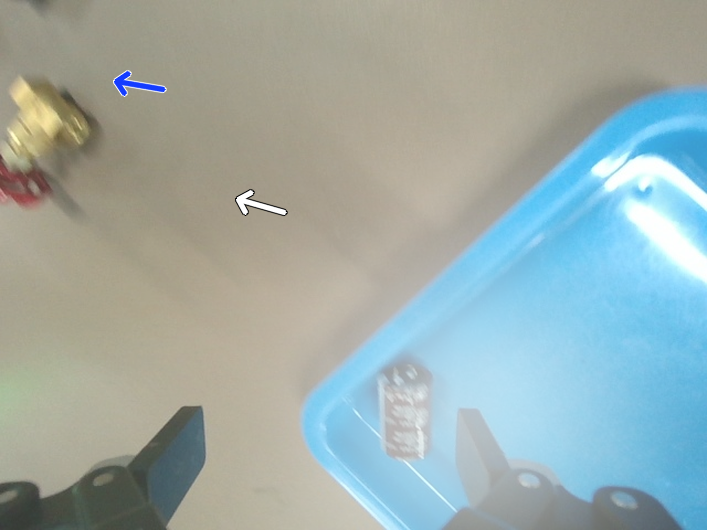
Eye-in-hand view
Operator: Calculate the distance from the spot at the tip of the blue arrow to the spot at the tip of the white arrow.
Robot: roughly 10 cm
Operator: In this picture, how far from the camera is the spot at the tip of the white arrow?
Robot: roughly 26 cm
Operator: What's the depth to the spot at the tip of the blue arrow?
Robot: roughly 26 cm
